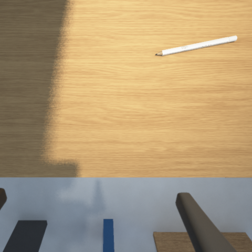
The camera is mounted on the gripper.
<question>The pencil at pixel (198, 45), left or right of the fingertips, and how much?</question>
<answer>0.173 m right</answer>
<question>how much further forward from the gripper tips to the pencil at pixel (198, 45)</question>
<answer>~0.303 m</answer>
